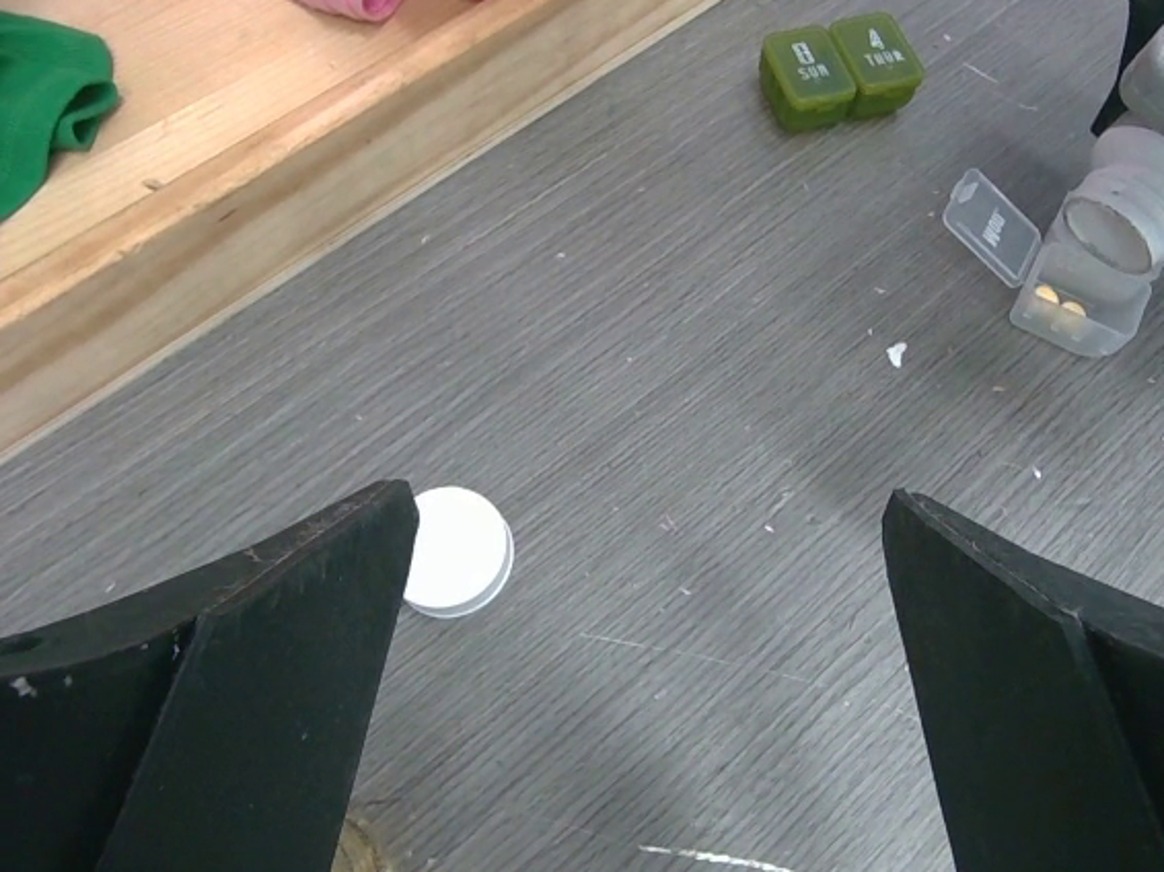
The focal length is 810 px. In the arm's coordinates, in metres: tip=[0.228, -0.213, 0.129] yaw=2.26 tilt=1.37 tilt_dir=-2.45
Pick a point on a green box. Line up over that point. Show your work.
Green box: pixel (811, 89)
Spot straight below the gripper: (648, 637)
Offset right in the image ≈ 0.061 m
Offset up in the image ≈ 0.205 m
Image right, in the arm's axes = (cos(yaw), sin(yaw)) = (cos(2.26), sin(2.26)) = (-0.636, 0.772)
Image up, in the arm's axes = (-sin(yaw), cos(yaw)) = (-0.772, -0.636)
Move = offset right × image right + offset up × image up = 0.061 × (-0.636, 0.772) + 0.205 × (-0.772, -0.636) = (-0.197, -0.083) m
Target = tip + move = (0.228, -0.213) + (-0.197, -0.083) = (0.031, -0.296) m
Length of the move = √((-0.197)² + (-0.083)²) = 0.214 m
Lined up already (within 0.02 m)? 0.214 ≥ 0.02, so no
